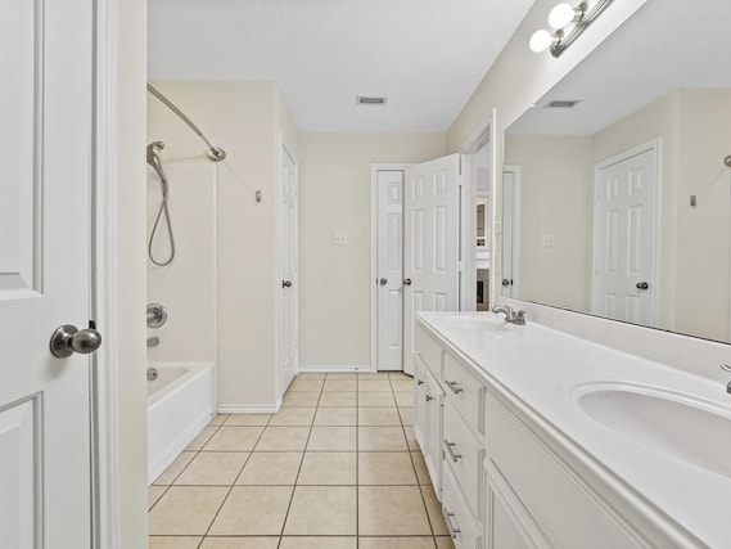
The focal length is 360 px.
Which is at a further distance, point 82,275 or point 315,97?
point 315,97

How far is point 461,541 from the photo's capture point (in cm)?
116

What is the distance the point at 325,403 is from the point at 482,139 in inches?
92.1

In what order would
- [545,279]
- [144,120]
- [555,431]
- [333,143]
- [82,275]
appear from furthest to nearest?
[333,143]
[545,279]
[144,120]
[82,275]
[555,431]

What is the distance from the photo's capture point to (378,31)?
203 centimetres

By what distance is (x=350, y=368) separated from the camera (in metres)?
3.61

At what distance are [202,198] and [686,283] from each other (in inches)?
104

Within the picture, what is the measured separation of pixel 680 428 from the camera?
75 cm

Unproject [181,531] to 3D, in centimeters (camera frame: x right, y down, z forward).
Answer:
(-75, 105, 144)

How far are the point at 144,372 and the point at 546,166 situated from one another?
71.4 inches

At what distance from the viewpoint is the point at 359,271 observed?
3.59 meters

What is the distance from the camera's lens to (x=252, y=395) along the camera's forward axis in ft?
8.55

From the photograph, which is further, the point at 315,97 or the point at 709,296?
the point at 315,97

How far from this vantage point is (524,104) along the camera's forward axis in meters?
1.90

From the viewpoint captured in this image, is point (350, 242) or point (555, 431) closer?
point (555, 431)

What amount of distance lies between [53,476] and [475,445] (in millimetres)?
1009

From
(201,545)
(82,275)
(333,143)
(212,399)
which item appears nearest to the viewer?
(82,275)

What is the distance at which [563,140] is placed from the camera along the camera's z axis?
1539 millimetres

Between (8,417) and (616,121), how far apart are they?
1790 mm

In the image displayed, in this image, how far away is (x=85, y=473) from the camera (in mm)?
792

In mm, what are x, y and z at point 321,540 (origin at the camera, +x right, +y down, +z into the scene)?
(-172, 1039, 1390)

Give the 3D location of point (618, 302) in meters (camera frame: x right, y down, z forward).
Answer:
(0.86, 0.10, 1.23)

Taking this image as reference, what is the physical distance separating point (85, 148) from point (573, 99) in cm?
170
